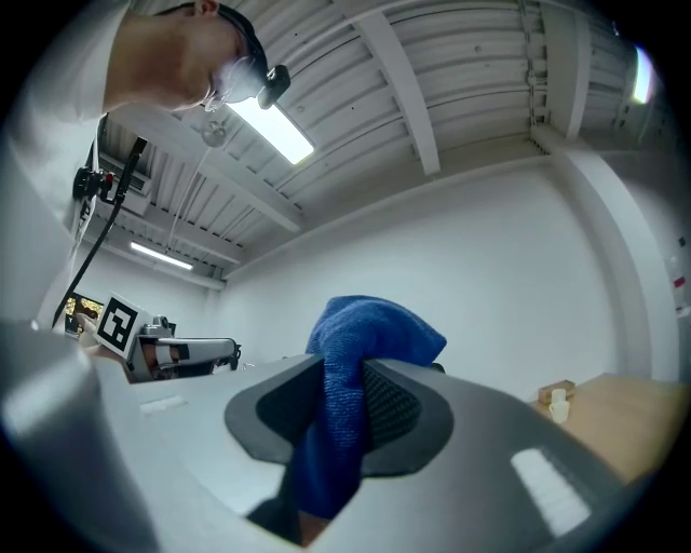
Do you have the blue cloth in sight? yes
